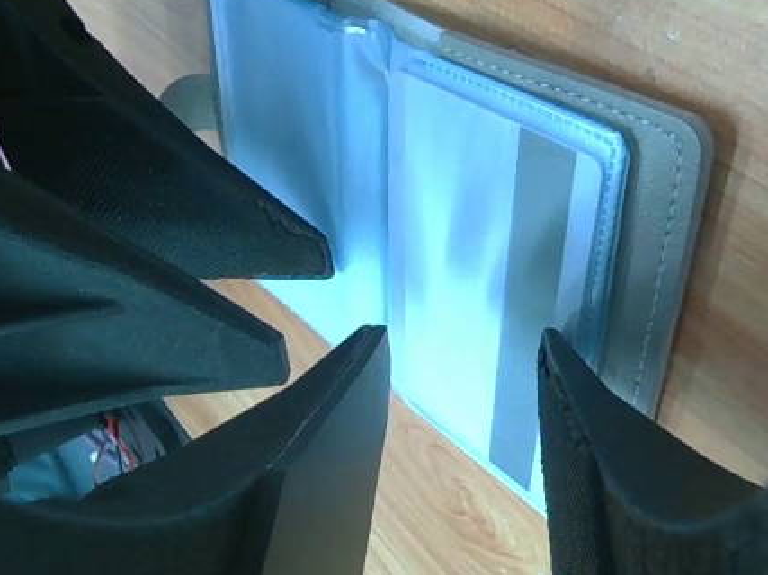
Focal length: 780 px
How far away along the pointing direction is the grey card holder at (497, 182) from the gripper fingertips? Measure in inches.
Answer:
1.0 in
